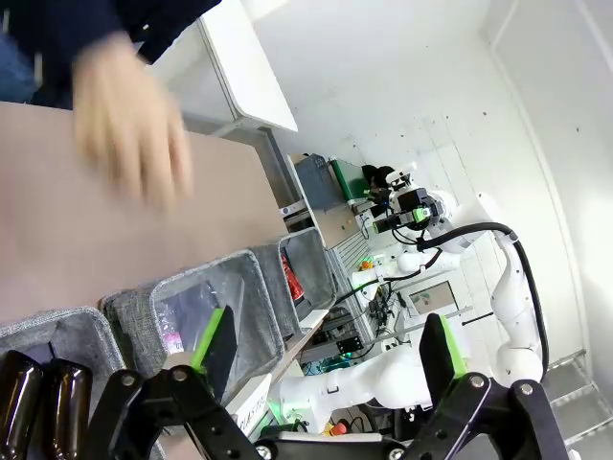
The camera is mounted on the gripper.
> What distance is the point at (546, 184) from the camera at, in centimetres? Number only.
279.7
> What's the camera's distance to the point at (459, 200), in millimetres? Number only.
3149
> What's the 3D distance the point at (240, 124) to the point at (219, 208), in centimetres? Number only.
68.3
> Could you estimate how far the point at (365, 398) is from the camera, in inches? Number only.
33.5
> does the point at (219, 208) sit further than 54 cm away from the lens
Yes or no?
yes
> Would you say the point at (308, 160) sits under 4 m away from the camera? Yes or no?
yes
